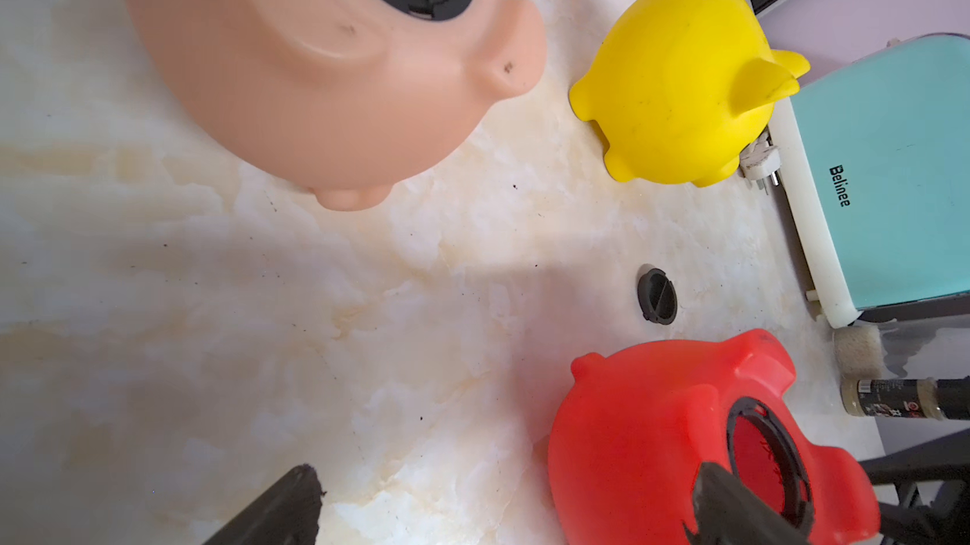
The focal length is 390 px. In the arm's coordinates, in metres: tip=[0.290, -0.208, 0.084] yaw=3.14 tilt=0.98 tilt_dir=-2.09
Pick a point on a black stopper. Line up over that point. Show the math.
Black stopper: at (655, 285)
Spot straight below the gripper: (392, 460)
Offset right in the picture ≈ 0.179 m
Offset up in the picture ≈ 0.093 m
Picture right, in the arm's axes = (cos(yaw), sin(yaw)) = (cos(3.14), sin(3.14)) = (-1.000, 0.002)
Picture up, in the arm's axes = (-sin(yaw), cos(yaw)) = (-0.002, -1.000)
Move = offset right × picture right + offset up × picture up = 0.179 × (-1.000, 0.002) + 0.093 × (-0.002, -1.000) = (-0.179, -0.093) m
New position = tip + move = (0.290, -0.208) + (-0.179, -0.093) = (0.111, -0.301) m
Distance to move = √((-0.179)² + (-0.093)²) = 0.202 m
Lined up before the move (within 0.02 m)? 0.202 ≥ 0.02, so no
